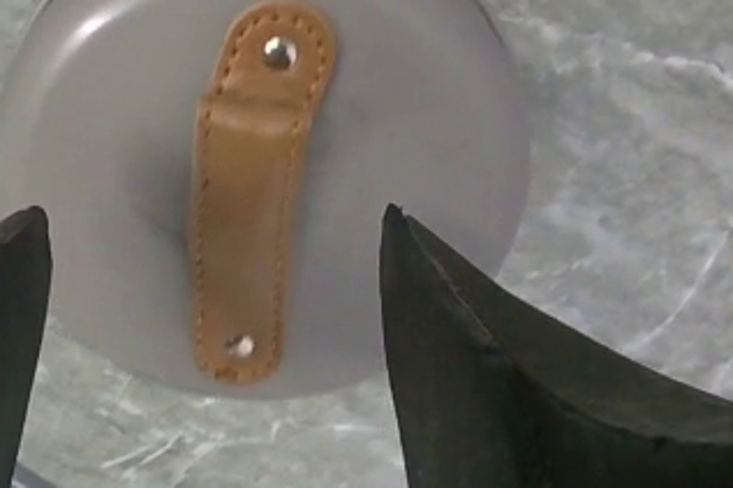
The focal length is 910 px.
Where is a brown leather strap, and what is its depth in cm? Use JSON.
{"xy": [255, 186], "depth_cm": 15.8}
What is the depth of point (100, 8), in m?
0.163
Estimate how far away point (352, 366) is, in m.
0.192
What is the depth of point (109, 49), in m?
0.163
